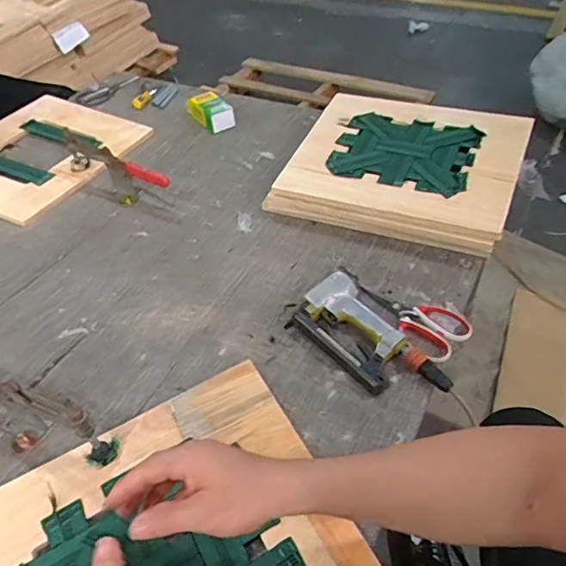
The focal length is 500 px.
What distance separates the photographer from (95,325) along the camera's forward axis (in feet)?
2.76

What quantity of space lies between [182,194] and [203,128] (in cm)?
25.2

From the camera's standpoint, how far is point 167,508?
0.42 m

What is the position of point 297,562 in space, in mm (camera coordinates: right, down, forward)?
(16, 306, 554)

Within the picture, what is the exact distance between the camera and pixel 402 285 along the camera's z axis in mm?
848

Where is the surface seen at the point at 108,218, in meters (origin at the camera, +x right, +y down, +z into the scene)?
(-0.358, -0.132, 1.036)

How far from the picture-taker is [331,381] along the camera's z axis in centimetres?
72.9

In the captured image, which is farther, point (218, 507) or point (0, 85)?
point (0, 85)

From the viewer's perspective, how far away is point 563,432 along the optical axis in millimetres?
422

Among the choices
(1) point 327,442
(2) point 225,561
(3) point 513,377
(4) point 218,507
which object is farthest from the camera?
(3) point 513,377

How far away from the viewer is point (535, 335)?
1362 mm

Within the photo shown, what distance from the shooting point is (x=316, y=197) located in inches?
36.85

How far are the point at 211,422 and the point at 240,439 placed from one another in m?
0.05

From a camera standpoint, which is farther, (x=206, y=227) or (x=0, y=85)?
(x=0, y=85)

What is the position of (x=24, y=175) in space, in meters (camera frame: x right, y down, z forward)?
(-0.584, -0.242, 1.138)

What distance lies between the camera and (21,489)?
2.065 ft

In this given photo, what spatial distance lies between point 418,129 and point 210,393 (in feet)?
2.33

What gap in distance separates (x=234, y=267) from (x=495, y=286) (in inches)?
36.58

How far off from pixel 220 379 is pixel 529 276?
3.703 feet

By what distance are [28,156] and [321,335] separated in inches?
36.45

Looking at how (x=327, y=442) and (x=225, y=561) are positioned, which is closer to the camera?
(x=225, y=561)

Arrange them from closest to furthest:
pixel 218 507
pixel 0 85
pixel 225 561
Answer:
pixel 218 507, pixel 225 561, pixel 0 85

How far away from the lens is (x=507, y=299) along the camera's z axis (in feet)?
4.82
